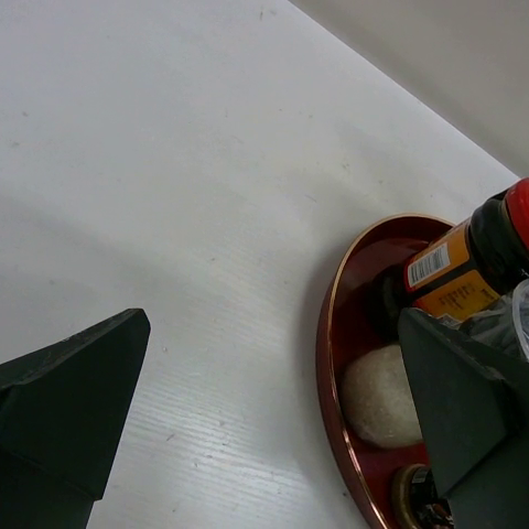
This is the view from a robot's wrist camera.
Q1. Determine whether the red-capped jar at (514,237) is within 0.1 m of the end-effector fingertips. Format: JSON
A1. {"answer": false}

